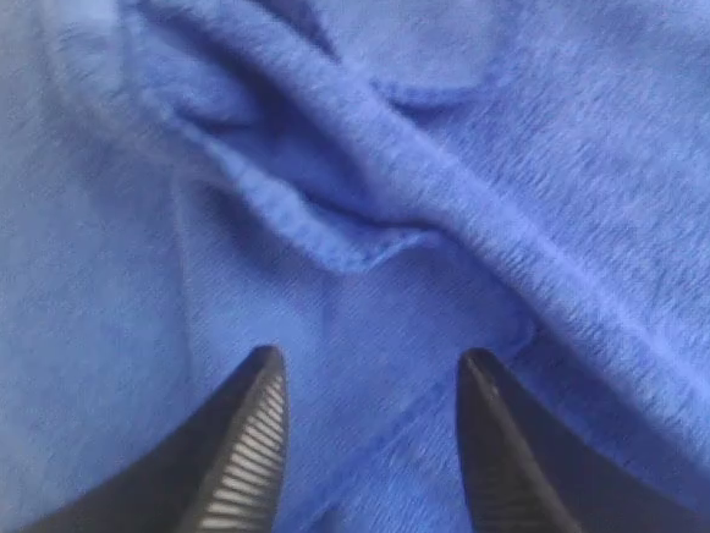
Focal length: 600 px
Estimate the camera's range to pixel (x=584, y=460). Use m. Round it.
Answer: 0.08 m
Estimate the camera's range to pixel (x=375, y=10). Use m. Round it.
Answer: 0.16 m
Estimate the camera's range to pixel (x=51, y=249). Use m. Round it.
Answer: 0.18 m
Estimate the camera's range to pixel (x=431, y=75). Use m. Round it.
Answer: 0.15 m
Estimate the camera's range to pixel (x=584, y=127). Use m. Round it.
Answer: 0.15 m
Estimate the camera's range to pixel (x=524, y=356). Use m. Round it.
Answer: 0.15 m
